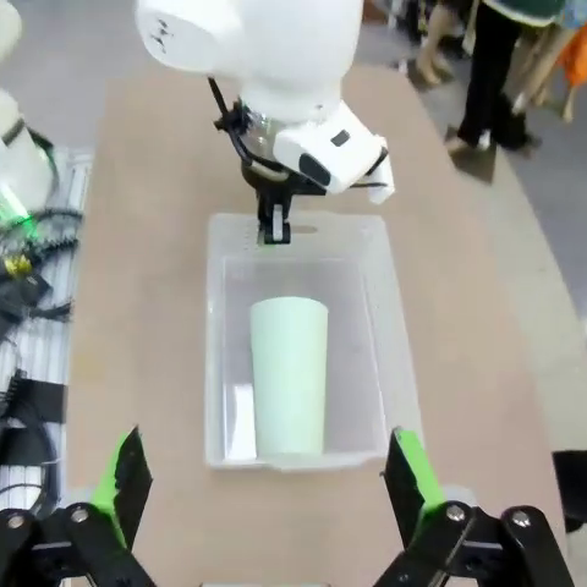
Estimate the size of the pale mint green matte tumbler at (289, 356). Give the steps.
Real size: about 15.3 cm
Edges: (289, 297), (289, 456)
Size in the image = 456 - 297 = 159 px
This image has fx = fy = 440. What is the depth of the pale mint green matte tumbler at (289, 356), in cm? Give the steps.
Distance = focal length * real size / size in the image = 440 * 15.3 / 159 = 42.3 cm
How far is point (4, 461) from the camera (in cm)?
56.4
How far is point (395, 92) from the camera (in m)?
0.750
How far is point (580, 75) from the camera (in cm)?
182.3
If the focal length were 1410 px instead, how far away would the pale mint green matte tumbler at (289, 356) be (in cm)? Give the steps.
Distance = focal length * real size / size in the image = 1410 * 15.3 / 159 = 135.7 cm
